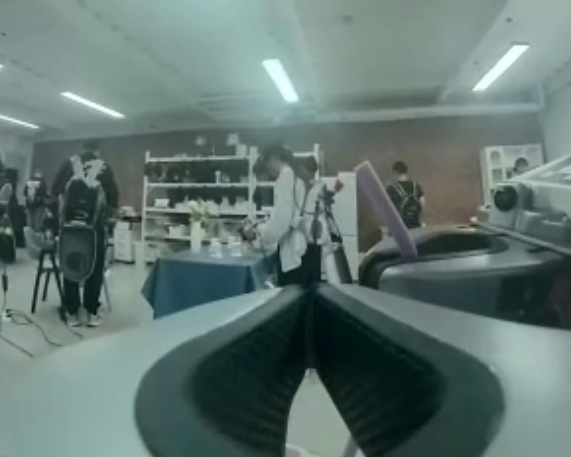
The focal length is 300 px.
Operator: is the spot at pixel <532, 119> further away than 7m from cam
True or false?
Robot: false
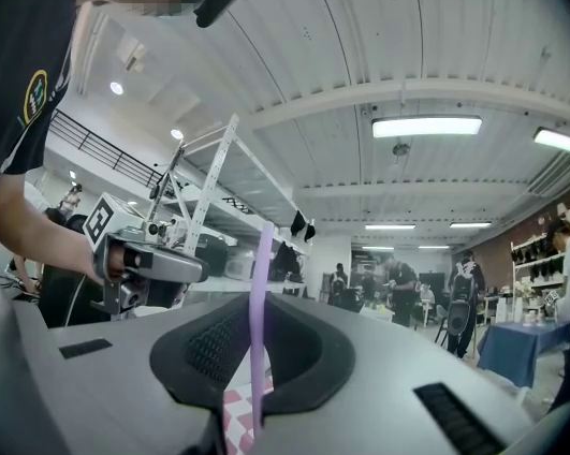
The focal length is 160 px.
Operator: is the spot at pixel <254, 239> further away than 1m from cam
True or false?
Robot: true
